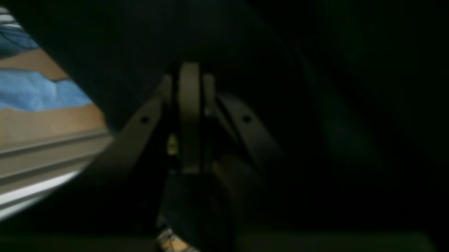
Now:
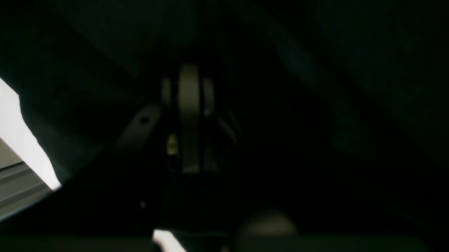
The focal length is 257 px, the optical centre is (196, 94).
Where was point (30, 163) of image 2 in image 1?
hidden
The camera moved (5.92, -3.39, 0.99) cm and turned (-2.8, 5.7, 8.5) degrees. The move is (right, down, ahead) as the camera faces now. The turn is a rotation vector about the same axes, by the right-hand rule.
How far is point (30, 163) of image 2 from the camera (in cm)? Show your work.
Same point in image 1: hidden, so can't triangulate
Estimated depth: about 21.8 cm
